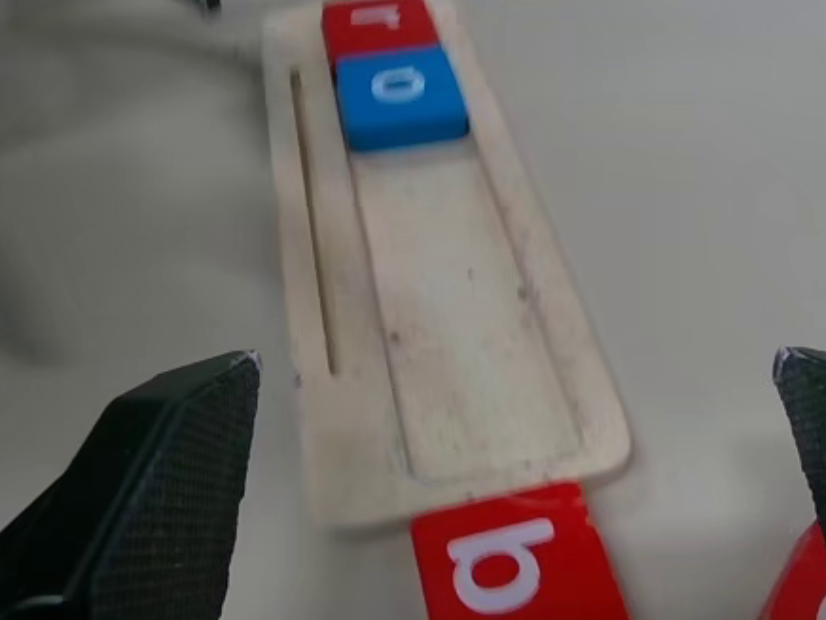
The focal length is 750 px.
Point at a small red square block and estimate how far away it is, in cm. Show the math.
Position in the image: (525, 605)
Edges: (428, 616), (613, 573)
Apparent span = √((613 - 428)² + (616 - 573)²) = 190 px
Physical span ≈ 3.0 cm
Depth = focal length · physical span / apparent span = 750 · 3.0 / 190 = 11.8 cm
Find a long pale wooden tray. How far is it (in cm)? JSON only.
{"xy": [453, 382], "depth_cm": 14.3}
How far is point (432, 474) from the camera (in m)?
0.131
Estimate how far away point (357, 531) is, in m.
0.127
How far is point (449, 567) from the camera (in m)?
0.118
